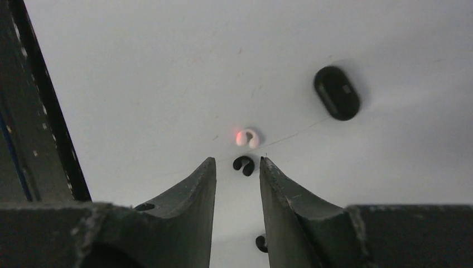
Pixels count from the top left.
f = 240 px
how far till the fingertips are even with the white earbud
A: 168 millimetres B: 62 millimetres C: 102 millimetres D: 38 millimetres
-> C
